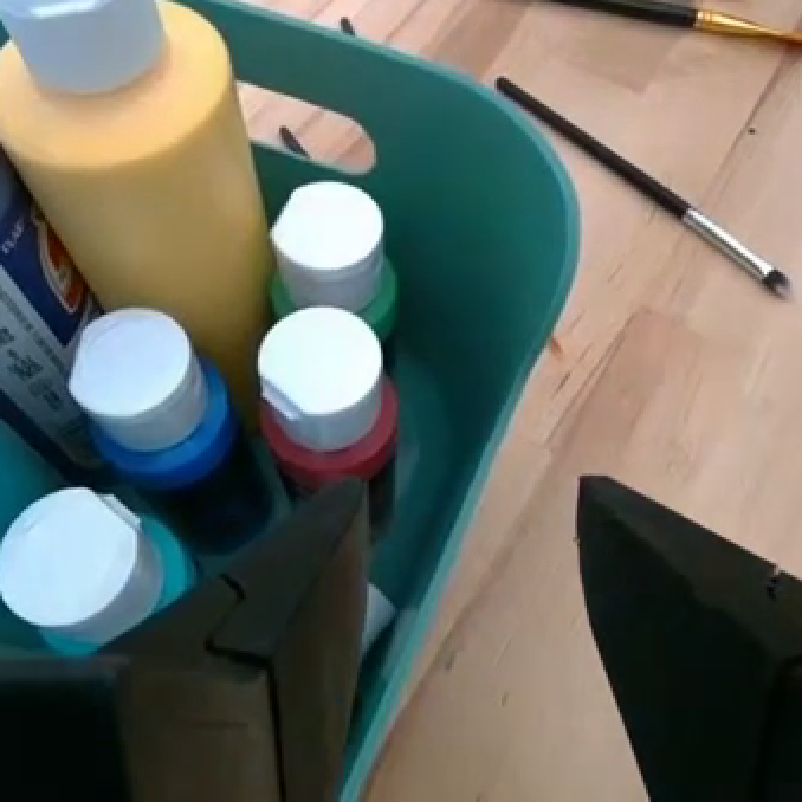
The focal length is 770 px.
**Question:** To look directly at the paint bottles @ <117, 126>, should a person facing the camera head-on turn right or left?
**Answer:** Right.

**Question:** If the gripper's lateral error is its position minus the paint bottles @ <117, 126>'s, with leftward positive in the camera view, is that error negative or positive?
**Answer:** Negative.

